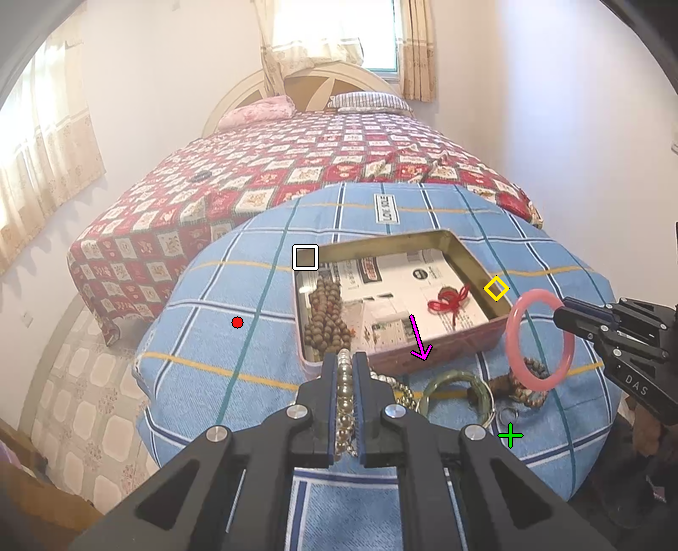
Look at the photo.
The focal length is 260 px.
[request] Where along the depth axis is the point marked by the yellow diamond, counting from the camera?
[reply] 22.6 centimeters
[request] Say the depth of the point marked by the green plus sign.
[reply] 16.0 centimeters
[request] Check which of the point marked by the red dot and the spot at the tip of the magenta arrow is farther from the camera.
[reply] The point marked by the red dot
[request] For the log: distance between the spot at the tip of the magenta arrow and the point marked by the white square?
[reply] 17.1 centimeters
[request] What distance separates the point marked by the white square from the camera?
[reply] 29.4 centimeters
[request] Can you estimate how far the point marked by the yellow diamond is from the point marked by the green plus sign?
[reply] 14.1 centimeters
